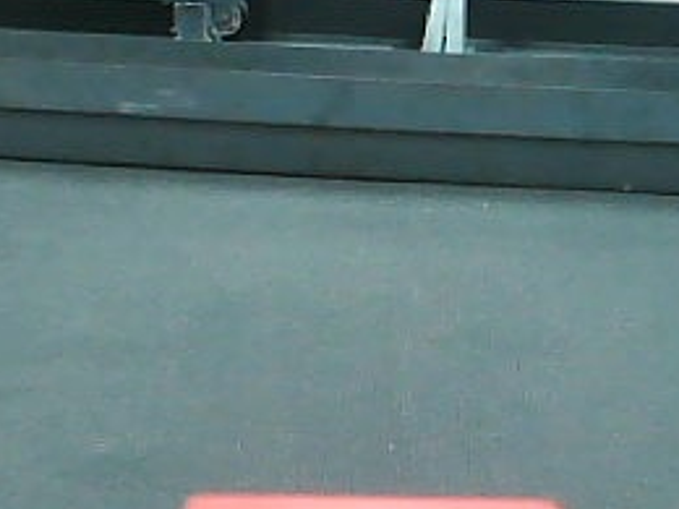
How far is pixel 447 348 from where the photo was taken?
2.348ft

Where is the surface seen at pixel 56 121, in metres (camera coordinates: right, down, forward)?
(-0.216, -0.101, 0.999)

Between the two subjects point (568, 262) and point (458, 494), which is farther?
point (568, 262)

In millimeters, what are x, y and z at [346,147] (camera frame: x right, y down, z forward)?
(5, -81, 982)

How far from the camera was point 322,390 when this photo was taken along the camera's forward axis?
665mm

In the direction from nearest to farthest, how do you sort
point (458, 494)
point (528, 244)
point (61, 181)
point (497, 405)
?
point (458, 494), point (497, 405), point (528, 244), point (61, 181)

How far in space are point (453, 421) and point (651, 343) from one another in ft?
0.500

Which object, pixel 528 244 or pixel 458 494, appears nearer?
pixel 458 494

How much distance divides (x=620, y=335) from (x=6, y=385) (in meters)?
0.339

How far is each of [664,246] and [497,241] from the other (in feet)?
0.367

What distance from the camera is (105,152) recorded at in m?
1.002

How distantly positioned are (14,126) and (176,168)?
0.418ft

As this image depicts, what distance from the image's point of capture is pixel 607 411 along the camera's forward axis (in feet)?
2.118

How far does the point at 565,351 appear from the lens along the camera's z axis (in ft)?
2.344

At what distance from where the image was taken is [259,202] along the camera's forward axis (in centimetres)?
93.2

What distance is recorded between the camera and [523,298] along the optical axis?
78.5 cm

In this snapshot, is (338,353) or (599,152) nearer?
(338,353)

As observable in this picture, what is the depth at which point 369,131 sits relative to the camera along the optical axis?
0.977 metres

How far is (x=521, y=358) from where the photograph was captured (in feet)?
2.306

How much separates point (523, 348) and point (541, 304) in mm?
66

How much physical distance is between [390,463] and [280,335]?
0.495ft

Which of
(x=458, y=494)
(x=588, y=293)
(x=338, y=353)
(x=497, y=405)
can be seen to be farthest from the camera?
(x=588, y=293)

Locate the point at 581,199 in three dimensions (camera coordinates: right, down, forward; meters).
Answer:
(0.178, -0.040, 0.955)
